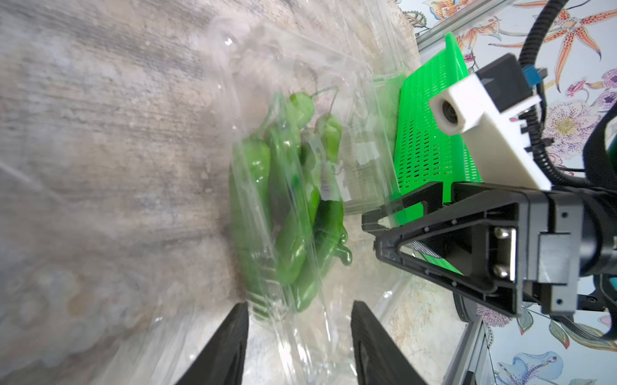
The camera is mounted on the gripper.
Q: From the camera's point of view, is point (353, 48) or point (254, 314) farther away? Answer in a sentence.
A: I think point (353, 48).
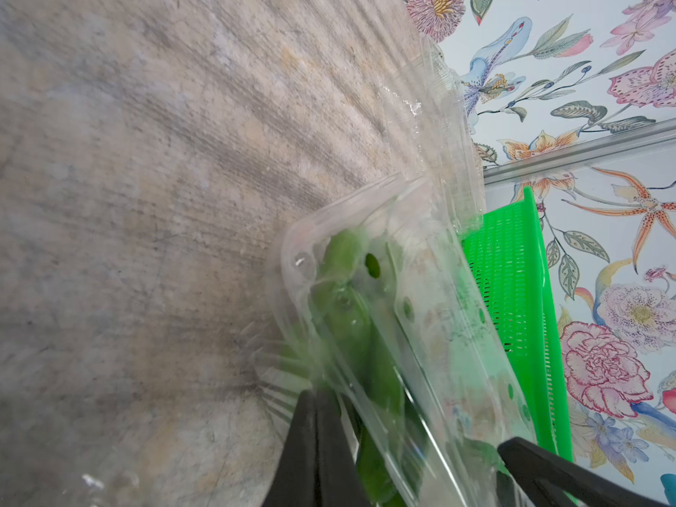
Q: From the camera's point of view, is point (177, 187) or point (93, 302) farther away? Answer in a sentence.
A: I think point (177, 187).
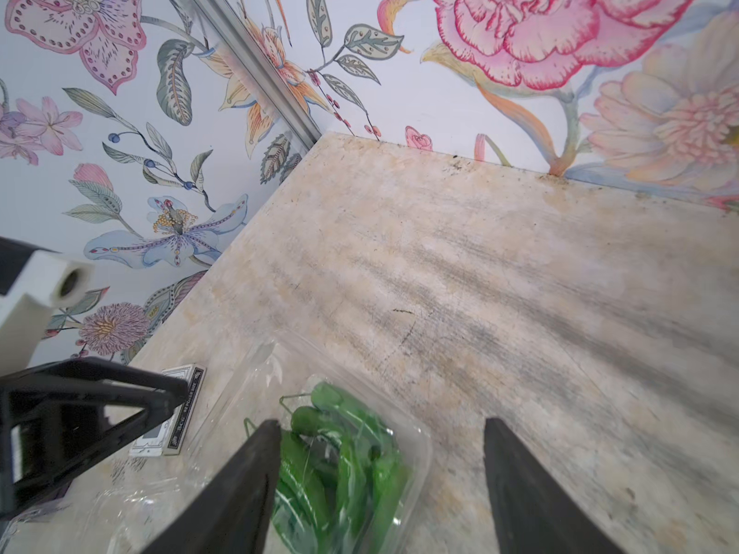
Q: From the camera's point of view, is point (426, 347) or point (708, 402) farther away? Answer in a sentence.
A: I think point (426, 347).
